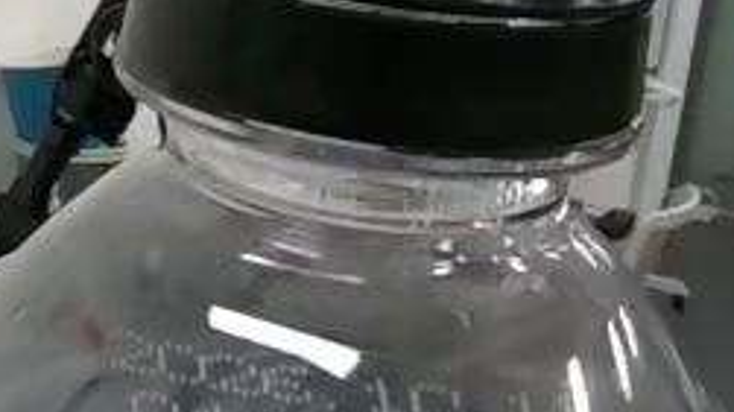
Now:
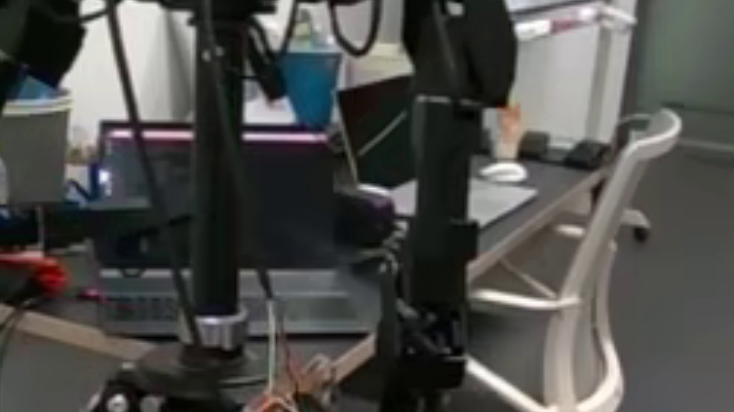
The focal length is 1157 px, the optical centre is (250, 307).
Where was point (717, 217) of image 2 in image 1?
out of view
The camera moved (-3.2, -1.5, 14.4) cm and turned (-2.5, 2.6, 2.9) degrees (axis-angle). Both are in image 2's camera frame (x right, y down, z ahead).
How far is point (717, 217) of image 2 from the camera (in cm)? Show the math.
In image 1: out of view, so can't triangulate
Depth by eye ~ 508.1 cm
